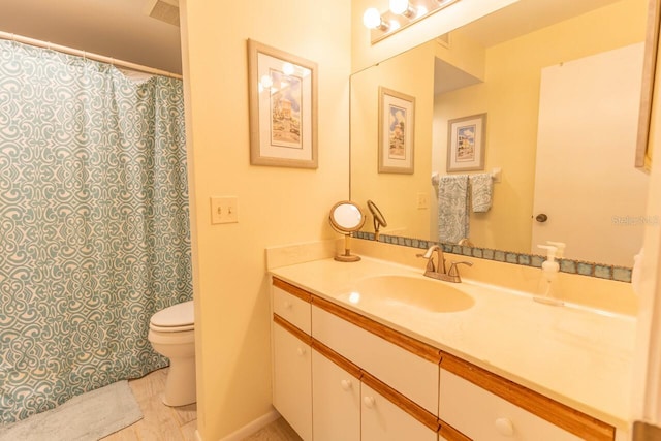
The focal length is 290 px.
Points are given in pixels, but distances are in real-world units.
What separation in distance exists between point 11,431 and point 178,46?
2.50 m

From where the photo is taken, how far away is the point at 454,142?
127cm

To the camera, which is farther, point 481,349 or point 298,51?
point 298,51

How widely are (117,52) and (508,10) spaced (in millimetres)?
2655

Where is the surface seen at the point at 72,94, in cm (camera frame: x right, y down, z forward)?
(-145, -71, 164)

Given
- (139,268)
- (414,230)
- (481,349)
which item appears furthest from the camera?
(139,268)

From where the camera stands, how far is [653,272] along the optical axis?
10.9 inches

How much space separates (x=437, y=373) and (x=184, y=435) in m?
1.37

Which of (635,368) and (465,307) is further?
(465,307)

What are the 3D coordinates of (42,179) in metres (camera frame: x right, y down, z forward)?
(-1.53, -0.22, 1.56)

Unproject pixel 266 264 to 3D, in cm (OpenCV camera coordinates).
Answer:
(-31, 21, 141)

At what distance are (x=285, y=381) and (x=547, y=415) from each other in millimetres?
1076

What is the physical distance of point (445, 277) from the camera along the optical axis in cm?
121

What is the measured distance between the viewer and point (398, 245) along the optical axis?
4.88ft

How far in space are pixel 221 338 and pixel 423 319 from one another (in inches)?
36.3

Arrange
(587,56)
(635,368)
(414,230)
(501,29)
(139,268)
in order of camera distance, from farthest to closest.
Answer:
(139,268) > (414,230) > (501,29) > (587,56) > (635,368)

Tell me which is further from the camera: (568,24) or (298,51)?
(298,51)

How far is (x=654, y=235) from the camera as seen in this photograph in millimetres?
282

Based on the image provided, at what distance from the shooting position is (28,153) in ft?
4.98

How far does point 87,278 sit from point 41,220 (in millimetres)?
388

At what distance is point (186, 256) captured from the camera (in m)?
2.08

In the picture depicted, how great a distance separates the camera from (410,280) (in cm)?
127

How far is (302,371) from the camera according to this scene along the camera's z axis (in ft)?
4.00
